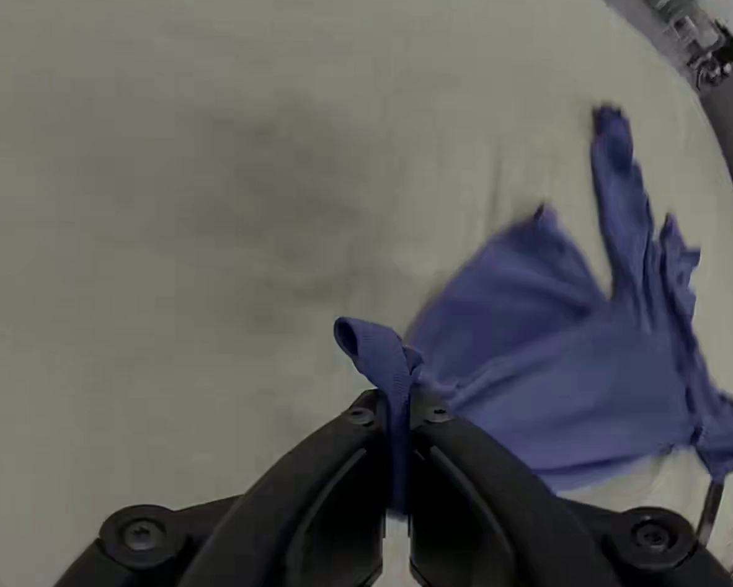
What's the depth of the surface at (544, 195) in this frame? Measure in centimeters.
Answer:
33.8 centimeters
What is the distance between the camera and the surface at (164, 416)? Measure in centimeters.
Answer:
20.8 centimeters
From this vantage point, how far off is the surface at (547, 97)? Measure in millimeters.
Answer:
380 millimeters
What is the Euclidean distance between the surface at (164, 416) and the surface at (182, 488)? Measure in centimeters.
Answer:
5.3 centimeters
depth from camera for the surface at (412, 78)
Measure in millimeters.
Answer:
311 millimeters
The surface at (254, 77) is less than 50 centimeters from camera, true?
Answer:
yes
